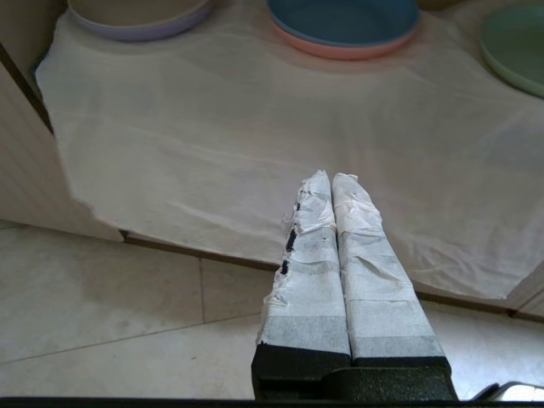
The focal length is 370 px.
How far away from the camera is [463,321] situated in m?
0.698

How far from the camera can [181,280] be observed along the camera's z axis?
0.781 metres

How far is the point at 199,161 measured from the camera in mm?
445

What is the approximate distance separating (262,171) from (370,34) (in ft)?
0.672

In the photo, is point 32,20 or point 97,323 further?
point 97,323

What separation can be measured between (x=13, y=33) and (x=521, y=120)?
0.589m

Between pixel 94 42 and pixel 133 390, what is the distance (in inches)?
22.52

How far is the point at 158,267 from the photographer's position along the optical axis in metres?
0.801

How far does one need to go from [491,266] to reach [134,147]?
0.488 metres

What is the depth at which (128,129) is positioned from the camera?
44.8 cm

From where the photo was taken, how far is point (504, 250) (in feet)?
1.515

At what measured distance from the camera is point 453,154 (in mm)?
409

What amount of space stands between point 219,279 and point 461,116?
0.562 meters

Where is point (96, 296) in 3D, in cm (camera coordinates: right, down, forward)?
(-35.7, 18.9, 77.3)

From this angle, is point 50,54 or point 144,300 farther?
point 144,300

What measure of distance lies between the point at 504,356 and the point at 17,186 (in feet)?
3.126

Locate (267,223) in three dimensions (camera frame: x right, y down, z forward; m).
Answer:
(-0.005, 0.025, 0.470)

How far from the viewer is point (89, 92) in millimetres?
450

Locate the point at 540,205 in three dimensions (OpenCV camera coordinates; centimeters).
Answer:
(32.6, 0.2, 41.9)

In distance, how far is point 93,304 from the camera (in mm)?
766
